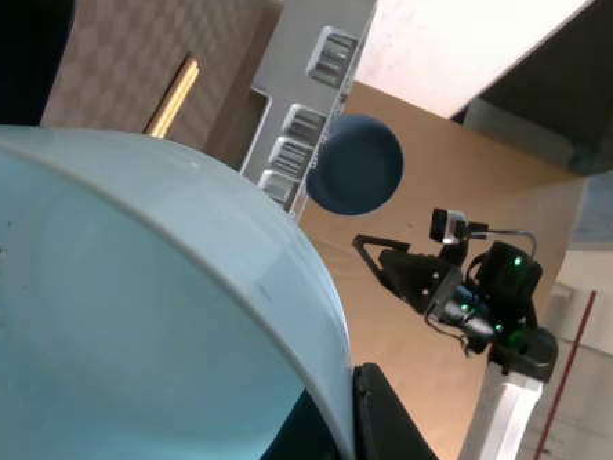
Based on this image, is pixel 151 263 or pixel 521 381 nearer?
pixel 151 263

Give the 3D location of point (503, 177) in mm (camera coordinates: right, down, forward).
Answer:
(519, -138, 1142)

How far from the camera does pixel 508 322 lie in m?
0.549

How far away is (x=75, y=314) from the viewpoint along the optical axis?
150mm

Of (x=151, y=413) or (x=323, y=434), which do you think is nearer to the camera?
(x=323, y=434)

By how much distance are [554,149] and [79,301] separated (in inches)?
60.28

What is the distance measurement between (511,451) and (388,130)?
575 mm

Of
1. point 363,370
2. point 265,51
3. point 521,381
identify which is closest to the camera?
point 363,370

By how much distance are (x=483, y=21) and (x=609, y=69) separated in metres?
0.978

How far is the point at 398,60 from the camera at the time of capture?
3.092 ft

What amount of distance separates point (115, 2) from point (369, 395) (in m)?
0.218

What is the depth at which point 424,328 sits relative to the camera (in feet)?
3.721

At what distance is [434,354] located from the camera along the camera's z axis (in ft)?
3.740

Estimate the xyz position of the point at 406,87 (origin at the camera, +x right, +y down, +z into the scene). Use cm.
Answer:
(24.4, -34.6, 107.2)

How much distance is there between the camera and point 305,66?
496 mm

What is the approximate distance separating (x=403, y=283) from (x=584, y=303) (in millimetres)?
2756

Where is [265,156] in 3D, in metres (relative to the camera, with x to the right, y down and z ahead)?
(-0.043, -0.080, 0.495)

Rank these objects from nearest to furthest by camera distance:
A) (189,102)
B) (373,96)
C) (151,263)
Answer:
(151,263) → (189,102) → (373,96)

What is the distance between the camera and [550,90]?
1.364m

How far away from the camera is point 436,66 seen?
94.5cm

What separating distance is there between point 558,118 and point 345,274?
2.893ft

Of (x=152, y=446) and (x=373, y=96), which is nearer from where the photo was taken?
(x=152, y=446)

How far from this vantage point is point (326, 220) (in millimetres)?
1108
